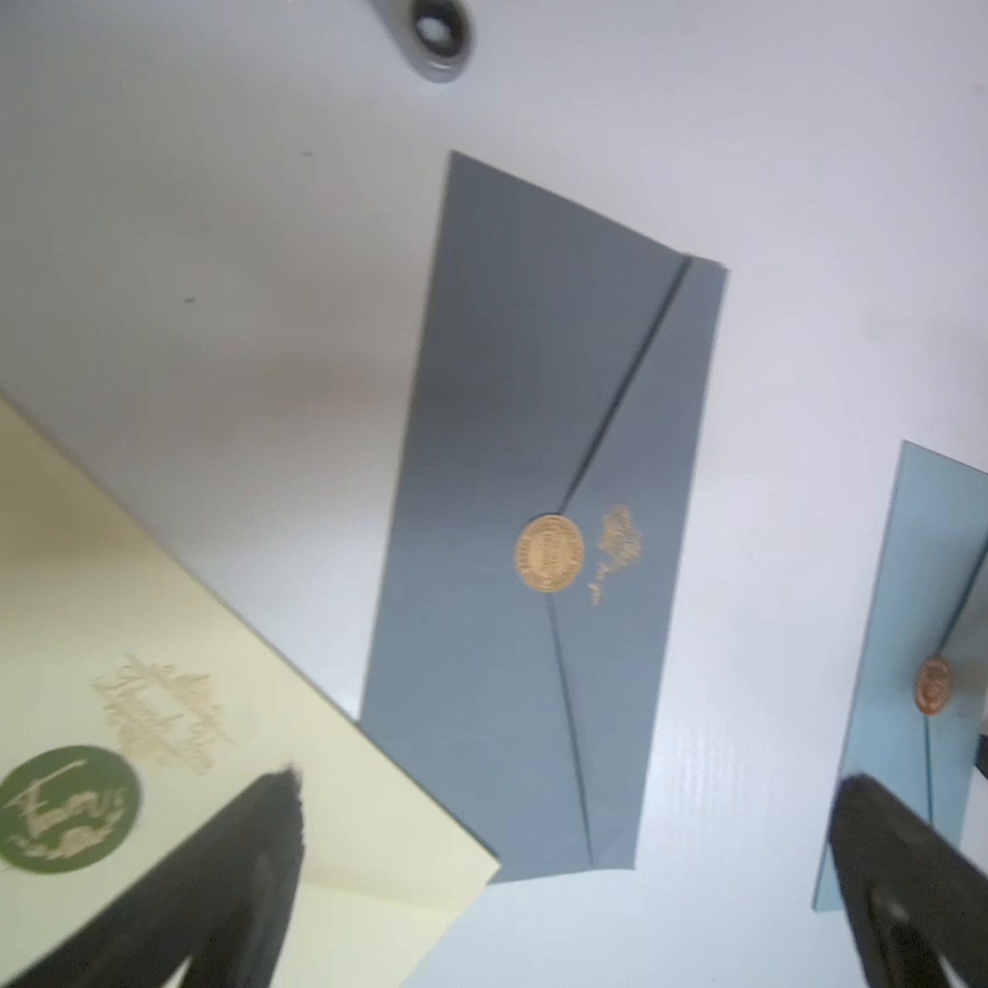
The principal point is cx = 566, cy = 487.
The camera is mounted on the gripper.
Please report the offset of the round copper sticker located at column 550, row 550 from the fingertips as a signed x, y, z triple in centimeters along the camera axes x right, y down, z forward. (-0.6, -3.2, 9.7)
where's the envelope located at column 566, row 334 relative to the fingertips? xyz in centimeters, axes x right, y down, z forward (0.0, -10.1, 9.4)
